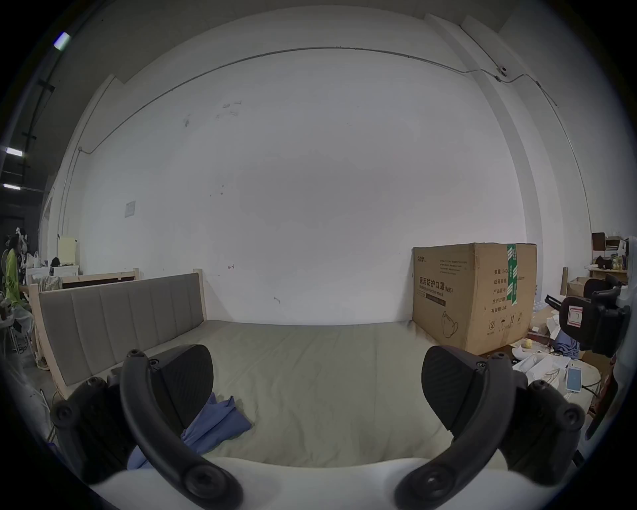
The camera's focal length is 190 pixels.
The distance from the camera to the spot at (x=213, y=287) is 1.24 meters.
The distance from the camera to the spot at (x=284, y=110) is 1.22 meters.
The camera sees the spot at (x=323, y=232) at a depth of 1.20 meters.
The z-distance from the camera to the spot at (x=350, y=288) is 1.19 meters.
The camera sees the spot at (x=335, y=248) at a depth of 1.20 meters.
The spot at (x=265, y=114) appears at a camera distance of 1.23 meters.
